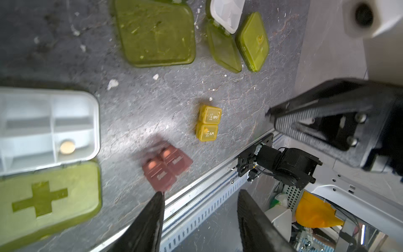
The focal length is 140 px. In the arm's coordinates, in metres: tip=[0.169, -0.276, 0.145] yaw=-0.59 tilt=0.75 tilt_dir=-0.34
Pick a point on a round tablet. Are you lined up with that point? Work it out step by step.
Round tablet: at (67, 147)
Spot straight below the gripper: (135, 138)
Gap right in the image: about -0.065 m
Gap up in the image: about 0.014 m, after correcting for the viewing angle (in raw pixels, the point is below the landing spot)
Image right, in the arm's axes = (cos(yaw), sin(yaw)) = (cos(-0.59), sin(-0.59)) = (0.831, -0.556)
Image up, in the arm's axes = (-sin(yaw), cos(yaw)) = (0.556, 0.831)
Move = gap right * image right + gap up * image up = -0.065 * (0.831, -0.556) + 0.014 * (0.556, 0.831) = (-0.046, 0.048) m
New position = tip + move = (0.169, -0.276) + (-0.046, 0.048) = (0.123, -0.228) m
Distance to move = sqrt((-0.046)^2 + 0.048^2) = 0.066 m
Lined up (within 0.02 m)? 0.066 >= 0.02, so no
